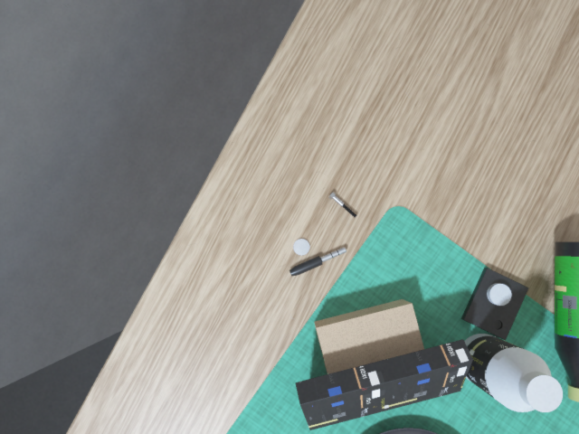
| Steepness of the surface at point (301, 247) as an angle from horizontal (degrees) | 0 |
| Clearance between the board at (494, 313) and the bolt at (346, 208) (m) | 0.151 |
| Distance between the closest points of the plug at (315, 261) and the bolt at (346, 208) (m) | 0.034 |
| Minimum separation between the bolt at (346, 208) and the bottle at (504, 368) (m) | 0.179 |
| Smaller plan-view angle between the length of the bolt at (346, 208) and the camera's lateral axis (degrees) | 42 |
